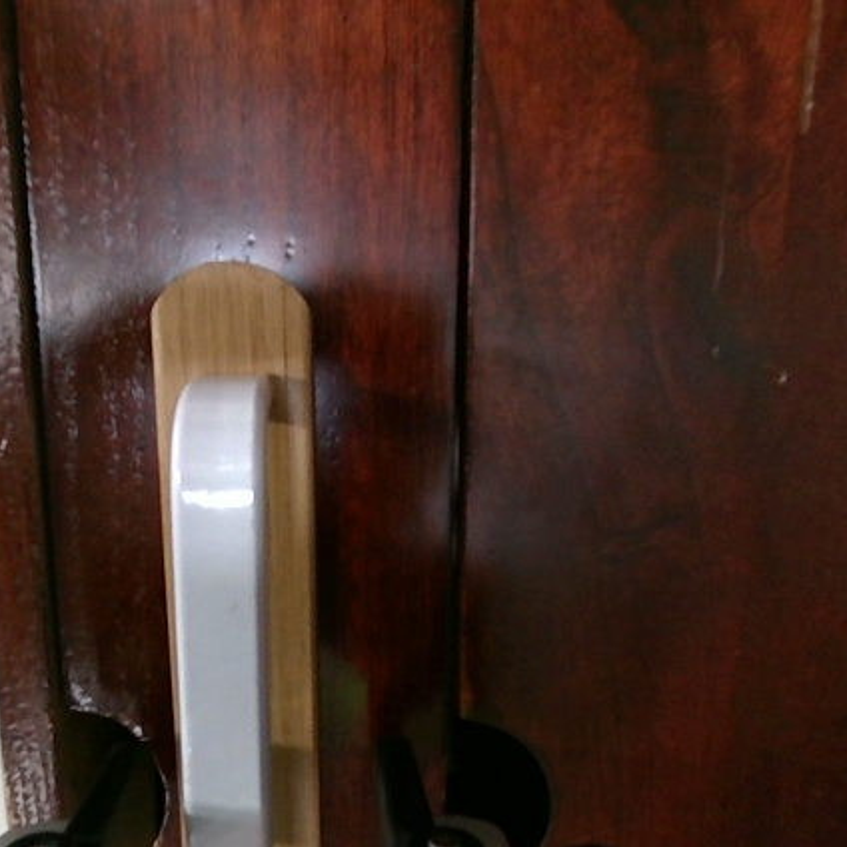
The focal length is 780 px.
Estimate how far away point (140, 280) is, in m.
0.141
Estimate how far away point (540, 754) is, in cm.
15.6
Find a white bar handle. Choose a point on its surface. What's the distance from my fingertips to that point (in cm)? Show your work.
Where the fingertips would meet: at (251, 738), depth ≈ 16.3 cm
White bar handle: at (220, 414), depth ≈ 12.0 cm
Ahead = object depth - fingertip depth = 12.0 - 16.3 = -4.3 cm
Right of the fingertips ≈ -0.2 cm
Down from the fingertips ≈ -6.4 cm
Total distance = √(ahead² + right² + down²) = √((-4.3)² + (-0.2)² + (-6.4)²) = 7.7 cm
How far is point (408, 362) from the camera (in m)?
0.141
